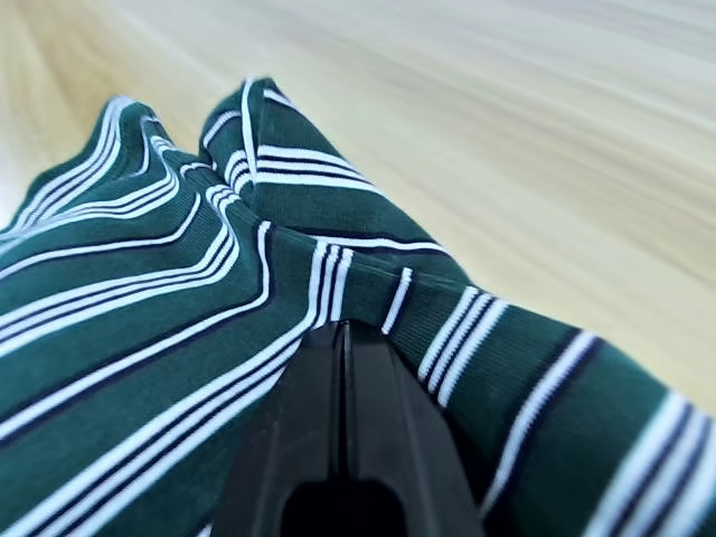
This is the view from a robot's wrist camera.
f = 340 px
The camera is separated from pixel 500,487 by 6.4 centimeters.
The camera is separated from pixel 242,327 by 9.8 centimeters.
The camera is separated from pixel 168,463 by 7.8 centimeters.
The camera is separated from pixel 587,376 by 6.3 centimeters.
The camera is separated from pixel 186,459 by 7.9 centimeters.
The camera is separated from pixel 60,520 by 6.9 centimeters.
